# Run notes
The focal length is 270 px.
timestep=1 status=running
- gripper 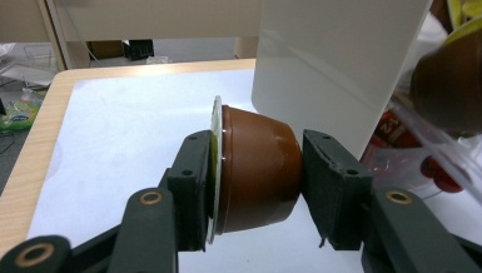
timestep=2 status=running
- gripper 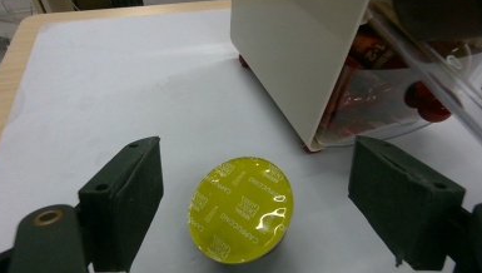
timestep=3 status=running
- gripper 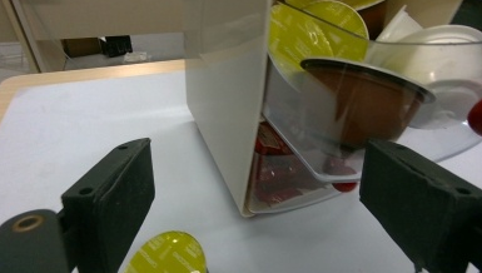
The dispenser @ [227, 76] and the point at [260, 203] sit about 90 mm from each other.
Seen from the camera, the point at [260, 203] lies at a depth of 193 mm.
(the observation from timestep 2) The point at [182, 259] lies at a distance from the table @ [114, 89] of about 167 mm.
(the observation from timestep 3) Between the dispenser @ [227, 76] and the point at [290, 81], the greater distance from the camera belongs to the dispenser @ [227, 76].
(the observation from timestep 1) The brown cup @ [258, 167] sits 87 mm from the camera.
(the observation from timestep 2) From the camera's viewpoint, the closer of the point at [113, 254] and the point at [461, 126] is the point at [113, 254].
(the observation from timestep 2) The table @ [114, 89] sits 241 mm from the camera.
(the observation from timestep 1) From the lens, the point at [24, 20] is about 1304 mm away.
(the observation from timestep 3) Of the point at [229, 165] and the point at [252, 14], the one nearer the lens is the point at [252, 14].
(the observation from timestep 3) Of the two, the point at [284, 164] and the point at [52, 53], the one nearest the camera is the point at [284, 164].
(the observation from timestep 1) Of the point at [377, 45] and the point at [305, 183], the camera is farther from the point at [377, 45].
